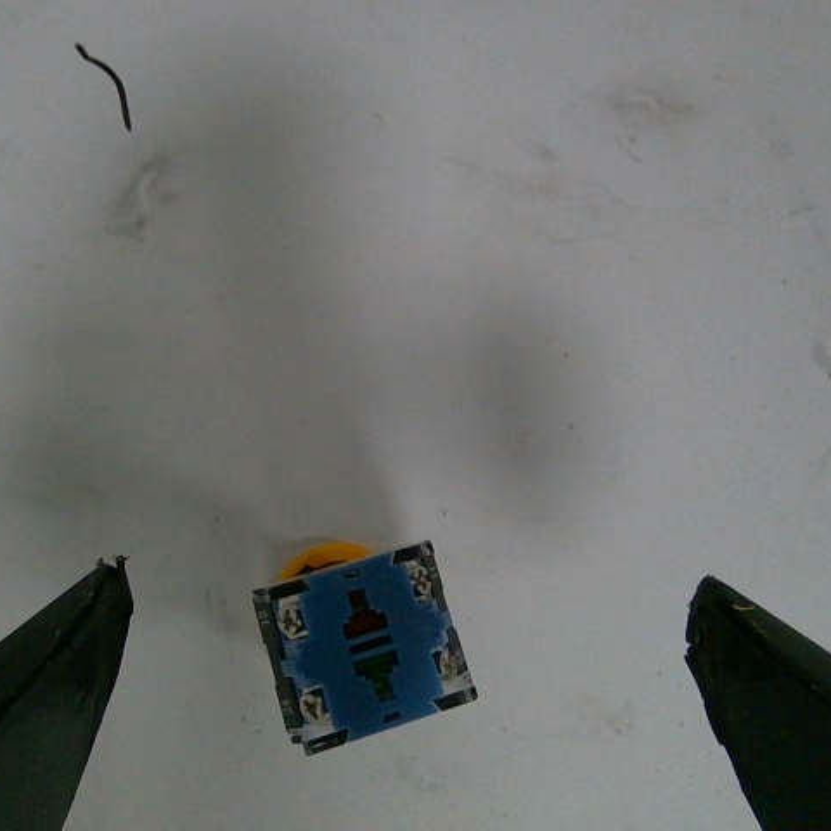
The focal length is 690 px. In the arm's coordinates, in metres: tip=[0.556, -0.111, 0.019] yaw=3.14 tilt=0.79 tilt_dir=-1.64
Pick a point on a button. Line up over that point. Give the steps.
Button: at (366, 644)
Going straight down, the gripper lands at: (376, 576)
Offset right in the picture ≈ -0.002 m
Offset up in the picture ≈ -0.012 m
Picture right, in the arm's axes = (cos(yaw), sin(yaw)) = (cos(3.14), sin(3.14)) = (-1.000, 0.002)
Picture up, in the arm's axes = (-sin(yaw), cos(yaw)) = (-0.002, -1.000)
Move = offset right × picture right + offset up × picture up = -0.002 × (-1.000, 0.002) + (-0.012) × (-0.002, -1.000) = (0.002, 0.012) m
New position = tip + move = (0.556, -0.111) + (0.002, 0.012) = (0.558, -0.099) m
Length of the move = √(0.002² + 0.012²) = 0.012 m
Lined up to begin with (within 0.02 m)? 0.012 < 0.02, so yes
